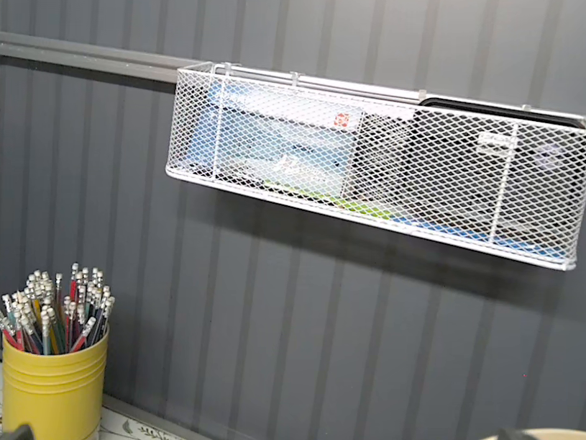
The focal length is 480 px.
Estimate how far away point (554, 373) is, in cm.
51.6
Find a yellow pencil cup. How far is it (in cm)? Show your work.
Position in the image: (54, 385)
Edge pixels: (2, 401), (102, 404)
Size in the image = √((102 − 2)² + (404 − 401)²) = 100 px
Real size ≈ 10.5 cm
Depth = focal length × real size ÷ size in the image = 480 × 10.5 ÷ 100 = 50.4 cm
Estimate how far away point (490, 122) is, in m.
0.410
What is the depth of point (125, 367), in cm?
72.3
